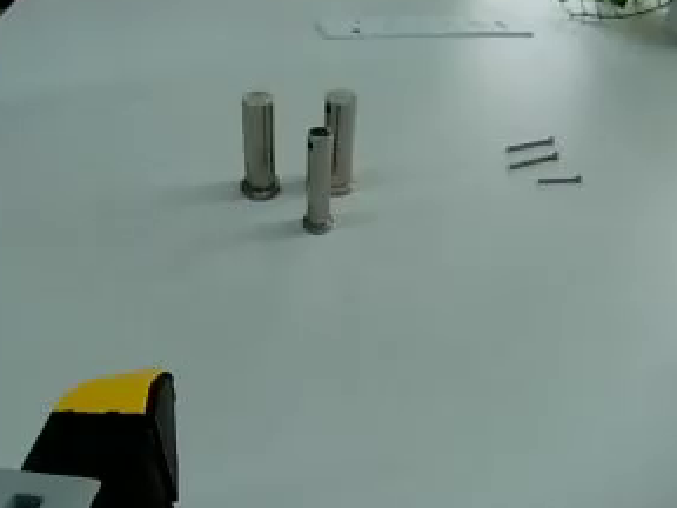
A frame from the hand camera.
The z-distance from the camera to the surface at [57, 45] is 18.3 in.
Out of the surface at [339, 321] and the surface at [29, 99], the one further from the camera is the surface at [29, 99].
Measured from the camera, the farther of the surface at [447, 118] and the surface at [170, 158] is the surface at [447, 118].
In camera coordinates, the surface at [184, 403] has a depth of 8.2 in.
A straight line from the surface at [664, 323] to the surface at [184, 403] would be 10.2 in long.
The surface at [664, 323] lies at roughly 9.6 in from the camera.
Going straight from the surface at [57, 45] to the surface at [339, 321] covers 18.4 in.
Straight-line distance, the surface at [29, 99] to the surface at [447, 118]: 15.2 in.
